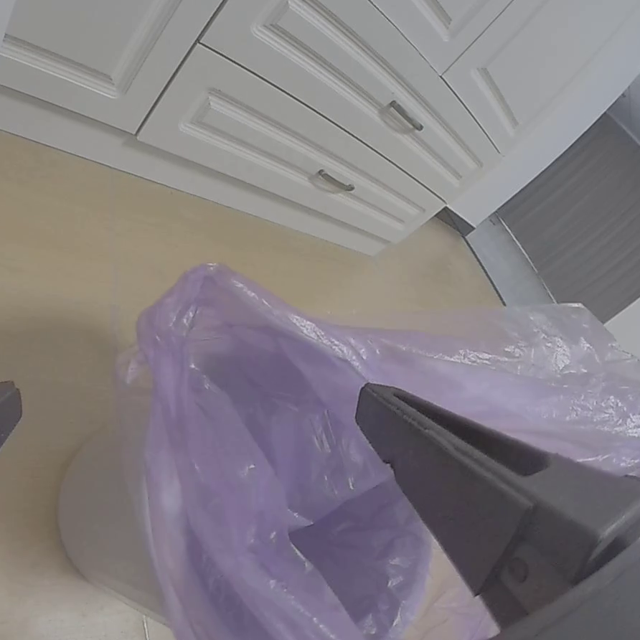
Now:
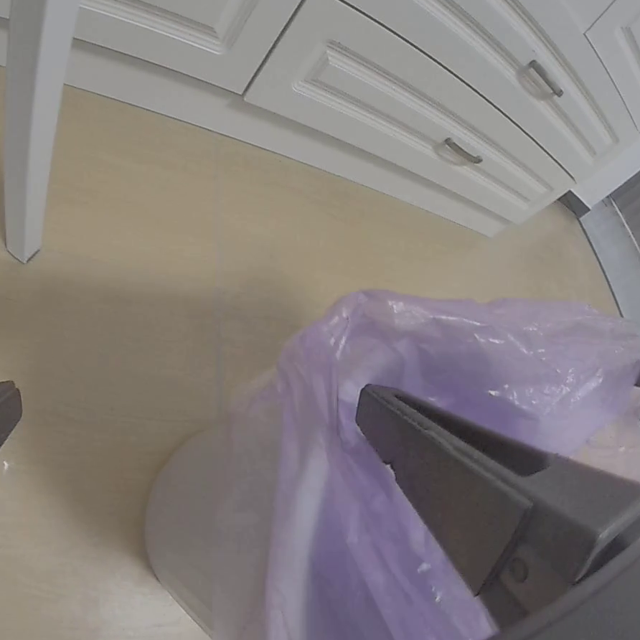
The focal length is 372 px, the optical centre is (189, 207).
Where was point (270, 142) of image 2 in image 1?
[162, 177]
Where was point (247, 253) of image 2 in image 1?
[140, 275]
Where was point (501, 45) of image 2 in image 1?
[364, 89]
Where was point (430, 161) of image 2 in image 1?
[307, 190]
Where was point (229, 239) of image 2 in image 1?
[123, 263]
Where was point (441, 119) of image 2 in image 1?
[314, 153]
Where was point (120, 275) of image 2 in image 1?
[24, 296]
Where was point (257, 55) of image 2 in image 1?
[148, 100]
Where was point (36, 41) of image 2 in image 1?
out of view
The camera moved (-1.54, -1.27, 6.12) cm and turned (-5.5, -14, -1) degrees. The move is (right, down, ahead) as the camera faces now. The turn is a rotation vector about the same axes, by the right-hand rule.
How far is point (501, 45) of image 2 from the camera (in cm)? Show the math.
Match in image 1: (364, 89)
Lens distortion: too large to triangulate
Depth by eye: about 39.3 cm
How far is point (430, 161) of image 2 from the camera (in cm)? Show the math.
Match in image 1: (307, 190)
Lens distortion: too large to triangulate
Depth by eye: about 58.5 cm
